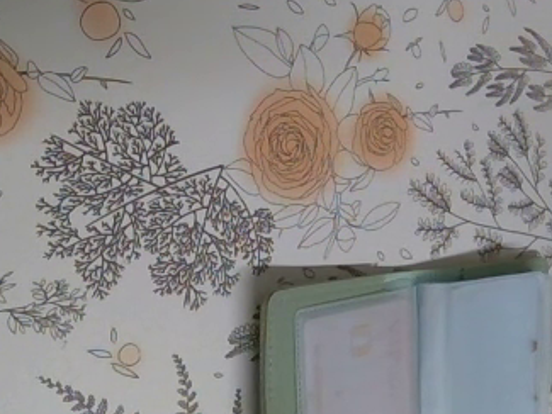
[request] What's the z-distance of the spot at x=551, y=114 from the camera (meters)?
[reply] Its depth is about 0.314 meters.
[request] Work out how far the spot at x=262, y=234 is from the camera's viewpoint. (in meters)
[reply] Depth: 0.229 meters.
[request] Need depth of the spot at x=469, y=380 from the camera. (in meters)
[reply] I'd estimate 0.274 meters.
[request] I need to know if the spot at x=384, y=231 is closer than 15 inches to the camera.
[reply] Yep.
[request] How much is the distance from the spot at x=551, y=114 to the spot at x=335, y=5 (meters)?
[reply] That's roughly 0.131 meters.
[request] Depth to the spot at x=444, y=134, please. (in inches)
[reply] Approximately 10.9 inches.
